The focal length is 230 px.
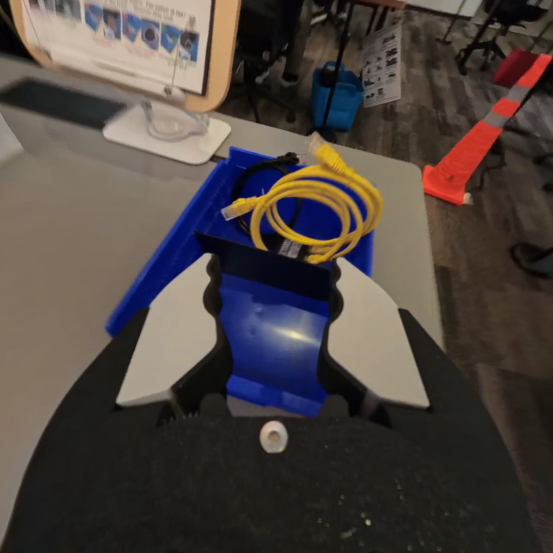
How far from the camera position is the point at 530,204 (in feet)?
5.383

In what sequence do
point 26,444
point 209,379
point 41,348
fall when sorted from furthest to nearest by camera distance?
point 41,348, point 26,444, point 209,379

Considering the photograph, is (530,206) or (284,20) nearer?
(284,20)

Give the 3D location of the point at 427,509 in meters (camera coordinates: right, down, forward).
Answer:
(0.026, 0.040, 0.040)

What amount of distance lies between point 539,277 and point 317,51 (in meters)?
3.207

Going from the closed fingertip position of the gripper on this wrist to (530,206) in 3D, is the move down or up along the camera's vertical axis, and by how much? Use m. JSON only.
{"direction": "up", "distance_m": 0.478}

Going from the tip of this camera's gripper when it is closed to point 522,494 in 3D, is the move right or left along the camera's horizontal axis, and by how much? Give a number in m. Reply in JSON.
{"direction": "right", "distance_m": 0.048}

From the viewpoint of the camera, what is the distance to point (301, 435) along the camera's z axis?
0.049 metres

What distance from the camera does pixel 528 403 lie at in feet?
3.113

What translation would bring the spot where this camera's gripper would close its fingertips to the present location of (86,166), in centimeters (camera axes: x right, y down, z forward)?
(-34.6, -19.1, 28.0)

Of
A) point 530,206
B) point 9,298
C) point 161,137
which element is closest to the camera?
point 9,298

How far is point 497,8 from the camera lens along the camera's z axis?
2584mm

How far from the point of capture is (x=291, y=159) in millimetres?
303

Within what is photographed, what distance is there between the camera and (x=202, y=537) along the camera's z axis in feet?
0.122

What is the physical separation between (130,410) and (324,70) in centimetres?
240.5

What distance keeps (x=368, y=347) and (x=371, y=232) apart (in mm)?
237

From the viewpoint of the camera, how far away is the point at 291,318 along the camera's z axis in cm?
31.3

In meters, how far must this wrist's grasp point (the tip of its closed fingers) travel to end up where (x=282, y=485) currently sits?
0.112

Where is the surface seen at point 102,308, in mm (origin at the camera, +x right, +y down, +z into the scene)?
(-223, 41, 296)

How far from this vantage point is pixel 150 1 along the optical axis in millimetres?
303

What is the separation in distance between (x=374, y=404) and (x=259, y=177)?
33.8 cm

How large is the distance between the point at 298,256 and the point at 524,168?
2.668 metres

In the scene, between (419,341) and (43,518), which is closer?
(43,518)

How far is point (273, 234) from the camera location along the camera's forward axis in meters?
0.353

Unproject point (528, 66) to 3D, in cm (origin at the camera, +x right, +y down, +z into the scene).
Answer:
(284.3, -237.0, 261.3)

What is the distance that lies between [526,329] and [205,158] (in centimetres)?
158.6

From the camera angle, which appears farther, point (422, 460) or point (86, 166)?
point (86, 166)
